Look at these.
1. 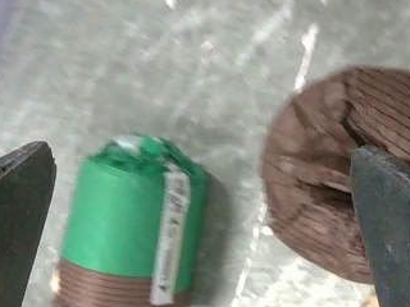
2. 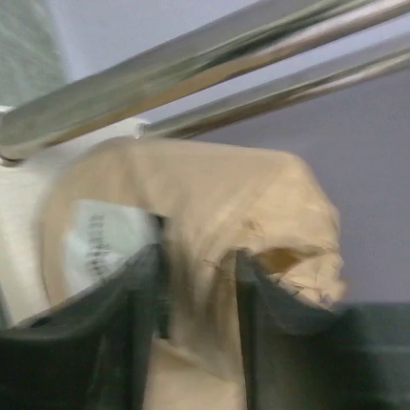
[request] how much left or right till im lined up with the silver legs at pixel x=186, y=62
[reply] 0.8 cm to the left
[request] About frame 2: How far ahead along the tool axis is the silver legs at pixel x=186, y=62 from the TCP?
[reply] 6.0 cm
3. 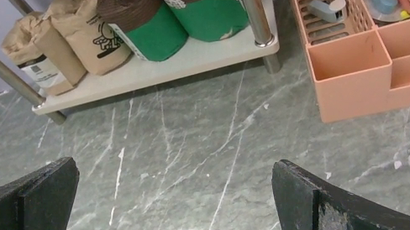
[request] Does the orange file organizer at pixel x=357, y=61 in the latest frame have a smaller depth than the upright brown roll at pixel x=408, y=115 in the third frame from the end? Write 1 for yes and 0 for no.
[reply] 0
